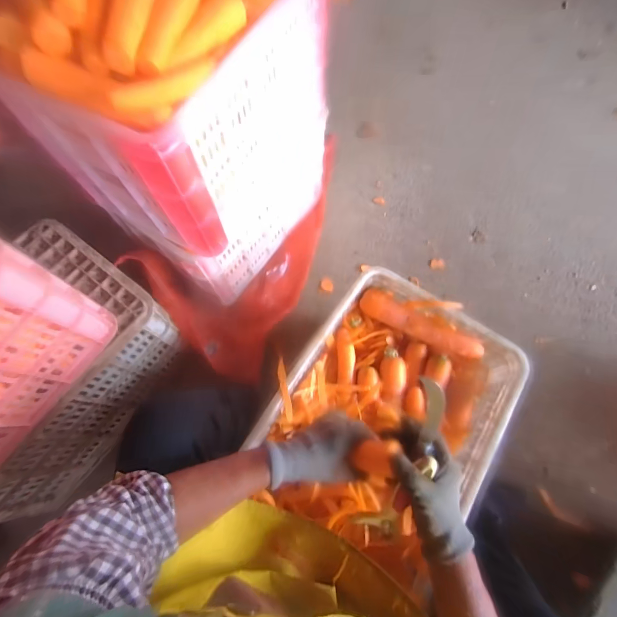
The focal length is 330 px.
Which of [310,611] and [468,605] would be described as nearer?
[468,605]

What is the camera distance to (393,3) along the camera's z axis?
5.904ft

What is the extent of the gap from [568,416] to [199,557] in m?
0.87

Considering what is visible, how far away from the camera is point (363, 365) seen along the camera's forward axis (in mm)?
654

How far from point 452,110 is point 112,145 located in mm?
1070

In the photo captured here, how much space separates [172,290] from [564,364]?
97.4cm

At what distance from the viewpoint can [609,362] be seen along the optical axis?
0.81m

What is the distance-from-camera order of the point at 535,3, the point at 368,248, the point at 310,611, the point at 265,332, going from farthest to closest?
1. the point at 535,3
2. the point at 368,248
3. the point at 265,332
4. the point at 310,611

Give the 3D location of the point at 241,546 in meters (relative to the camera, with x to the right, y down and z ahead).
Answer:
(-0.083, 0.297, 0.412)

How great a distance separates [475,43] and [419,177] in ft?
2.08

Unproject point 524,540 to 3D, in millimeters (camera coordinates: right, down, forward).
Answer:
(484, 521, 741)

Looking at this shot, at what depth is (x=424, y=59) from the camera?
1242mm

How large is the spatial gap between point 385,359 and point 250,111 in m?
0.50

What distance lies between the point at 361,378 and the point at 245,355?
29.7 cm

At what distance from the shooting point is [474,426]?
61.1 cm

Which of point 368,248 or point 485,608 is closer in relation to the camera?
point 485,608

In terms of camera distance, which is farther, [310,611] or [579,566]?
[579,566]

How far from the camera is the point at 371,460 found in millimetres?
388

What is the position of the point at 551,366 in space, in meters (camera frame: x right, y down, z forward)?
(0.607, 0.146, 0.825)

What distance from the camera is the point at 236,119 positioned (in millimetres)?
507

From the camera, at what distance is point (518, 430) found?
822mm

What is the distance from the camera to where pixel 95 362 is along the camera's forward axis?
560 millimetres

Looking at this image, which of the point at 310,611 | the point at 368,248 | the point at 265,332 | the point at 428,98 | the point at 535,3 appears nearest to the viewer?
the point at 310,611
